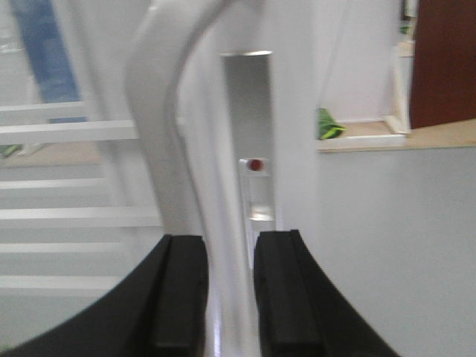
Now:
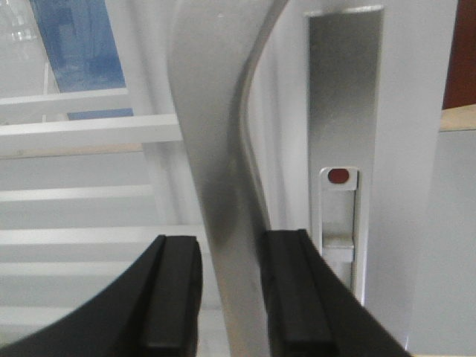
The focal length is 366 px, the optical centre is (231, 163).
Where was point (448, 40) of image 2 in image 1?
[317, 71]
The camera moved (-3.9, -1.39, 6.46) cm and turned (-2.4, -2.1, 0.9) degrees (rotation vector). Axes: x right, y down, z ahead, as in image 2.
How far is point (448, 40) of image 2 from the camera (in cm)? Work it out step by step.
Same point in image 1: (317, 71)
Lens distortion: small
Corrected for the turn = (317, 71) rotated by (2.4, 2.1, -0.9) degrees = (331, 52)
Parallax in x = 331 − 448 = -117 px
Pixels from centre = 331 − 231 = 100 px
Depth = (focal length × move right − pixels from centre × move ahead) ÷ parallax = (366 × (-3.9) − 100 × 6.46) ÷ (-117) = (-1427.4 − 646) ÷ (-117) = -2073.4 ÷ (-117) = 17.7 cm
